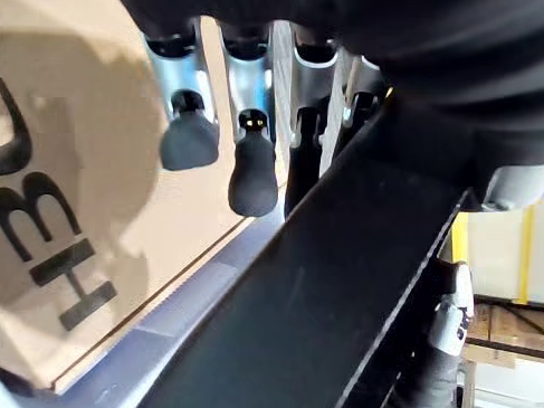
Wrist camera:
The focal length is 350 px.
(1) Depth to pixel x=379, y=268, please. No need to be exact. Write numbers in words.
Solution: Nine centimetres.
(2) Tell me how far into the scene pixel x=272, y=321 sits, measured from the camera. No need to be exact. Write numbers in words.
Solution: Nine centimetres.
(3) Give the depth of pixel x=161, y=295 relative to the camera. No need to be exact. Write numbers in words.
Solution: Thirty-one centimetres.
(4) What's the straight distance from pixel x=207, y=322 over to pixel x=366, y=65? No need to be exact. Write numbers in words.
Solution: Nine centimetres.
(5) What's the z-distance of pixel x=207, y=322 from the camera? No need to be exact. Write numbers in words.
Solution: Nine centimetres.
